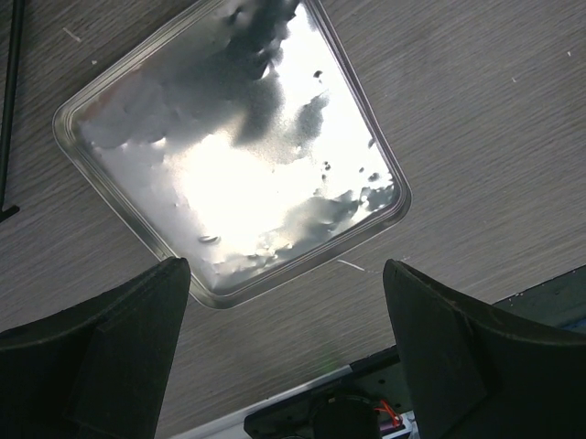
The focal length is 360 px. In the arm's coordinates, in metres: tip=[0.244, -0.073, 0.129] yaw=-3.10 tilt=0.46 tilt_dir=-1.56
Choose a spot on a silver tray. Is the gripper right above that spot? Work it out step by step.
Silver tray: at (231, 139)
Going straight down, the gripper lands at: (285, 181)
Error right in the picture ≈ -0.036 m
Error up in the picture ≈ 0.030 m
Picture right, in the arm's axes = (cos(yaw), sin(yaw)) = (cos(-3.10), sin(-3.10)) = (-0.999, -0.042)
Picture up, in the arm's axes = (-sin(yaw), cos(yaw)) = (0.042, -0.999)
Move = error right × picture right + error up × picture up = -0.036 × (-0.999, -0.042) + 0.030 × (0.042, -0.999) = (0.037, -0.028) m
New position = tip + move = (0.244, -0.073) + (0.037, -0.028) = (0.281, -0.101) m
Distance to move = √(0.037² + (-0.028)²) = 0.046 m
Lined up (within 0.02 m)? 0.046 ≥ 0.02, so no
